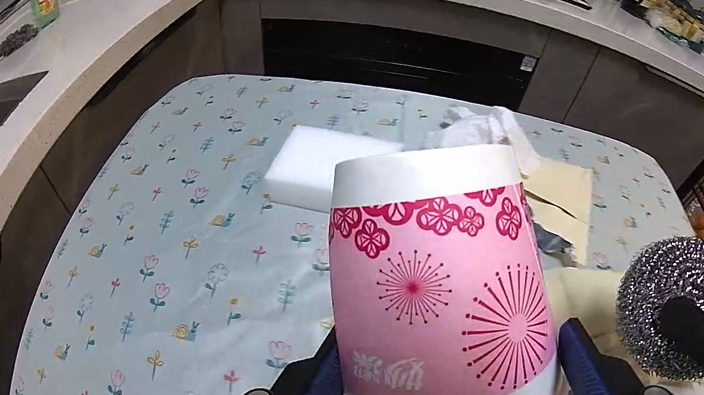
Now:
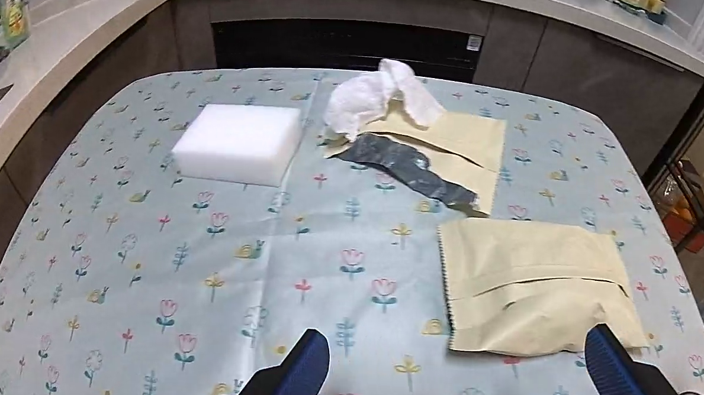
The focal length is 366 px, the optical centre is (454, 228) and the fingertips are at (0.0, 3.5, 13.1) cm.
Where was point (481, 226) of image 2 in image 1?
[579, 277]
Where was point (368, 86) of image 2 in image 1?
[478, 131]
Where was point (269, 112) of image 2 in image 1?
[370, 142]
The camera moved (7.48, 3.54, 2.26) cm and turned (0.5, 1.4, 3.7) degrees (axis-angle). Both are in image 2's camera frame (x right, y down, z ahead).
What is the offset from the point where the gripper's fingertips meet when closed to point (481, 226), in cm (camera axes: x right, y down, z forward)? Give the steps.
In image 1: (579, 277)
Lens distortion: too large to triangulate
Estimated depth ≈ 25.5 cm
Right of the camera = (x - centre x) * depth / focal length = (481 - 454) * 25.5 / 366 = 1.9 cm
Down from the camera = (y - centre y) * depth / focal length = (226 - 228) * 25.5 / 366 = -0.1 cm
Offset = (right, down, depth) - fingertips = (1.9, -0.1, 25.5) - (0.0, 3.5, 13.1) = (1.9, -3.6, 12.4) cm
Is that point where the fingertips would close? no
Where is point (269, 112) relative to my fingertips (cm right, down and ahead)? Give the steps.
In image 1: (370, 142)
Lens distortion: too large to triangulate
Estimated depth ≈ 26.9 cm
Right of the camera ≈ -15.6 cm
Down from the camera ≈ -9.9 cm
Offset = (right, down, depth) - fingertips = (-15.6, -9.9, 26.9) - (0.0, 3.5, 13.1) = (-15.6, -13.4, 13.8) cm
Is that point where the fingertips would close? no
